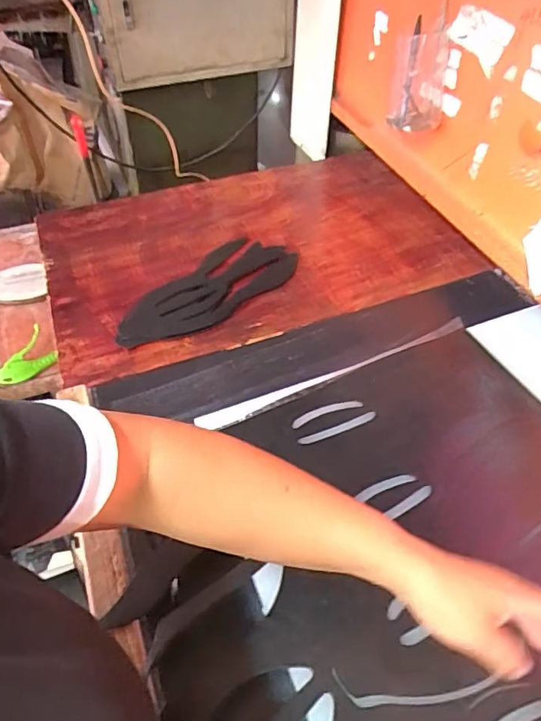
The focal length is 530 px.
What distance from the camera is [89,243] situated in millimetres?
839

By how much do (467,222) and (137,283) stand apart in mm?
475

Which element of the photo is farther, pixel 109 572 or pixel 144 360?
pixel 144 360

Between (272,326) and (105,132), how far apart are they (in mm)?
2334

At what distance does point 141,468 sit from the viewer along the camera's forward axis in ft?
1.110

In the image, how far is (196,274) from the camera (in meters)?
0.778

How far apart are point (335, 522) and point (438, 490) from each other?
0.200 meters

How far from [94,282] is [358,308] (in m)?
0.396

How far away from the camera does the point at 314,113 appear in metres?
1.075

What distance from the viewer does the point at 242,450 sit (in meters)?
0.372

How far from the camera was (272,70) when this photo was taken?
1859 mm

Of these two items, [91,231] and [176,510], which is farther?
[91,231]

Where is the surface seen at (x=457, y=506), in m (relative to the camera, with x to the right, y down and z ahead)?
(0.179, 0.139, 0.503)

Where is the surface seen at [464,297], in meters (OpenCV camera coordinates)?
(0.264, -0.086, 0.718)

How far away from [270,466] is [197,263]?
1.629 feet

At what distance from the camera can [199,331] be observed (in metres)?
0.700

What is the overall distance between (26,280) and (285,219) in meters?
0.569

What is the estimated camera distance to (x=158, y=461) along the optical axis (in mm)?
343

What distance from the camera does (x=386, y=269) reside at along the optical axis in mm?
794

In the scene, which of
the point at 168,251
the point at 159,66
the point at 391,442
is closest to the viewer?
the point at 391,442

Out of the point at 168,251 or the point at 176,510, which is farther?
the point at 168,251

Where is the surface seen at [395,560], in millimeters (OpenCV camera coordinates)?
(83, 133, 351)

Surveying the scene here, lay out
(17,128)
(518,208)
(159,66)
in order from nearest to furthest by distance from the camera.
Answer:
(518,208) < (159,66) < (17,128)
